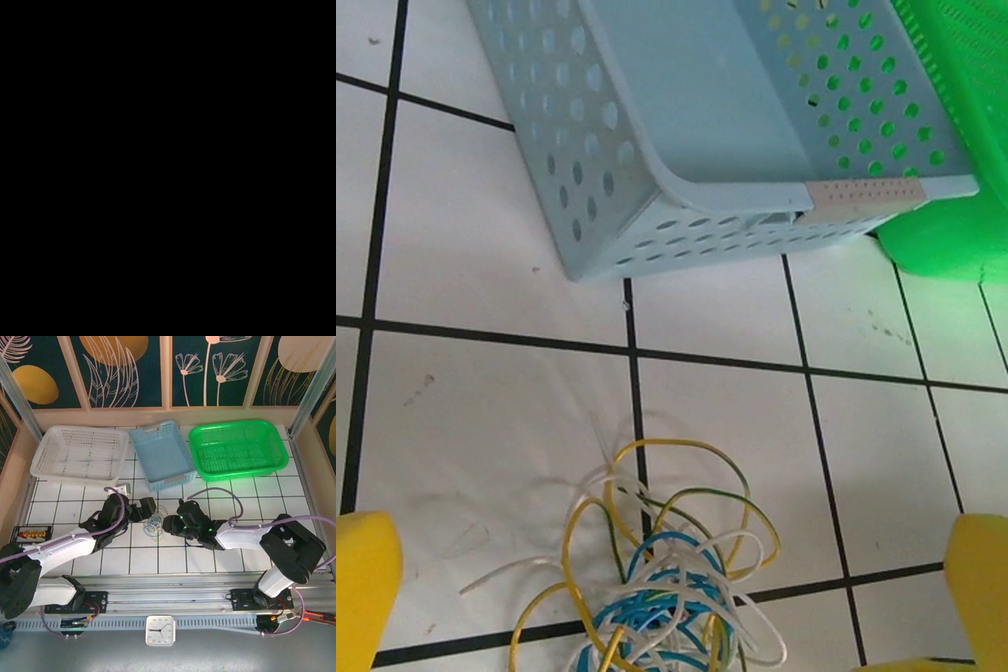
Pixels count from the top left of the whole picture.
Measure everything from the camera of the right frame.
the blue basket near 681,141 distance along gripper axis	24 centimeters
